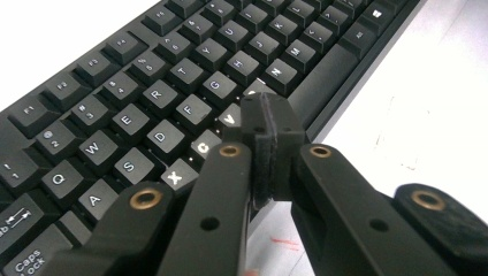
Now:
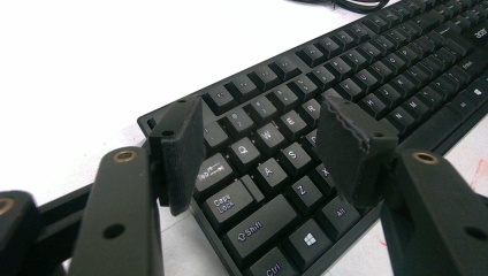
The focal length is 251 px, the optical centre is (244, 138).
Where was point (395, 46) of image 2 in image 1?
out of view
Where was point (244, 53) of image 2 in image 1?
[91, 37]
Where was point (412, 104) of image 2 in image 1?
[294, 51]
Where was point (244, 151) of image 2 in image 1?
[61, 180]
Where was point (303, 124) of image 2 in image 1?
[145, 119]
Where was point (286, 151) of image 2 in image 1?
[120, 163]
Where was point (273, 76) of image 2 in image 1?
[105, 63]
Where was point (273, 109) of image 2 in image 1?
[103, 110]
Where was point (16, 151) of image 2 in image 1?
out of view
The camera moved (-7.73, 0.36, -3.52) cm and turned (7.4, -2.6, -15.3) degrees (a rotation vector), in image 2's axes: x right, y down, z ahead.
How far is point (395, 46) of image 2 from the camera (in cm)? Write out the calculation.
Match in image 1: out of view, so can't triangulate
Estimated depth ≈ 21.4 cm
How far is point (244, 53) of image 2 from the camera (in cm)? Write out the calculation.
Match in image 1: (91, 37)
Lens distortion: small
Corrected for the turn = (91, 37) rotated by (-7.4, 2.6, 15.3) degrees = (138, 42)
Disparity in x = 138 - 244 = -106 px
Pixels from centre = 138 - 244 = -106 px
Depth = (focal length × move right - pixels from centre × move ahead) / disparity = (251 × (-7.73) - (-106) × (-3.52)) / (-106) = (-1940.23 - 373.12) / (-106) = -2313.35 / (-106) = 21.8 cm
